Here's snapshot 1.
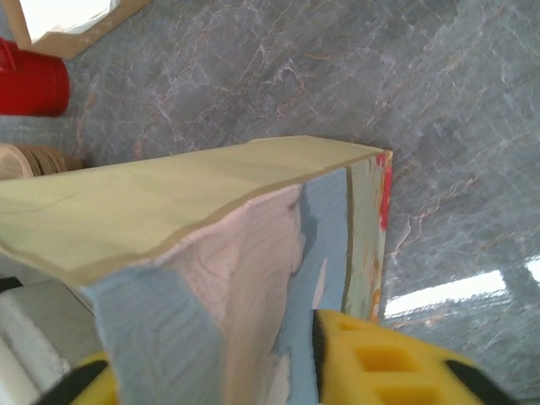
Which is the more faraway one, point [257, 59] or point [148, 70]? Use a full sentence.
Of the pair point [257, 59] and point [148, 70], the one farther out is point [148, 70].
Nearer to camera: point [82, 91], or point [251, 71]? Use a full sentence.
Checking point [82, 91] against point [251, 71], the one with less depth is point [251, 71].
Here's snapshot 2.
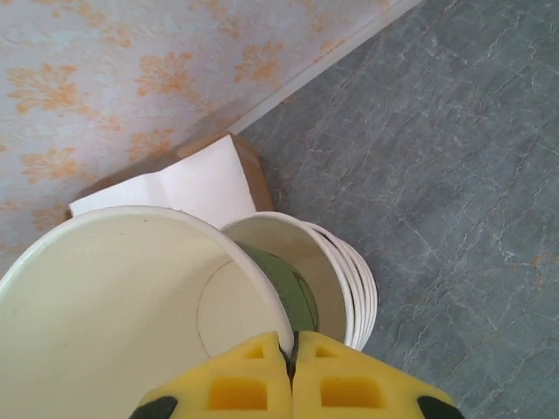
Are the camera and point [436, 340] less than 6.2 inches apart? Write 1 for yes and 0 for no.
0
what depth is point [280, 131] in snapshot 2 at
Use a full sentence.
Point [280, 131] in snapshot 2 lies at roughly 16.1 inches from the camera.
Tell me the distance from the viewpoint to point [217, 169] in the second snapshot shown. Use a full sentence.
Point [217, 169] in the second snapshot shown appears at a camera distance of 14.7 inches.
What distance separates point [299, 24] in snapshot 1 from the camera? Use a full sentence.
Point [299, 24] in snapshot 1 has a depth from the camera of 11.2 inches.
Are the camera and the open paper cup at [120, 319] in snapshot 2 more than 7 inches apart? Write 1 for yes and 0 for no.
0
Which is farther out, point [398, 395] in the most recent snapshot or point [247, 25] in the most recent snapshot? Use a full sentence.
As for point [398, 395] in the most recent snapshot and point [247, 25] in the most recent snapshot, the farther away is point [247, 25] in the most recent snapshot.
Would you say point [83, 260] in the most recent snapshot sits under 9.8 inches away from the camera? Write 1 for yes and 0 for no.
1
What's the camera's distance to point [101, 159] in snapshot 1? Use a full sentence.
The range from the camera to point [101, 159] in snapshot 1 is 17.0 inches.
